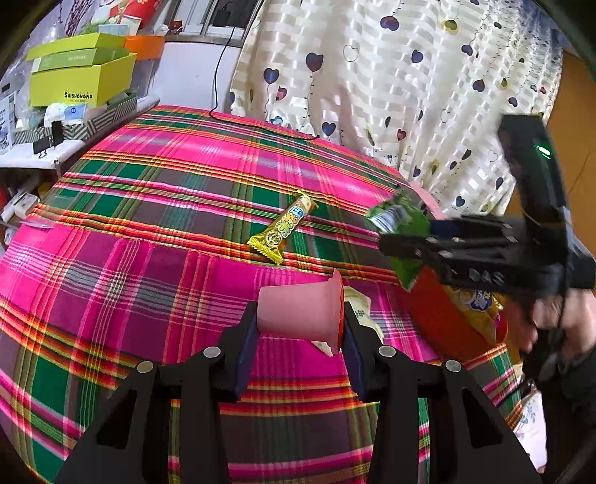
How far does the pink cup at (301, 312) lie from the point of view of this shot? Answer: 0.10 metres
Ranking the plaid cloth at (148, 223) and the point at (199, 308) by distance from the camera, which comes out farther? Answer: The plaid cloth at (148, 223)
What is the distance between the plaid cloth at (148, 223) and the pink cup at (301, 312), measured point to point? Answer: 0.19 metres
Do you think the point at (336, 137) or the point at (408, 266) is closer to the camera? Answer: The point at (408, 266)
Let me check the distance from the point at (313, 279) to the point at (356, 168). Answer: 0.40 metres
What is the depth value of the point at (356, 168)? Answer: 0.53 metres
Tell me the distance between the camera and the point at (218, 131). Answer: 0.41 metres
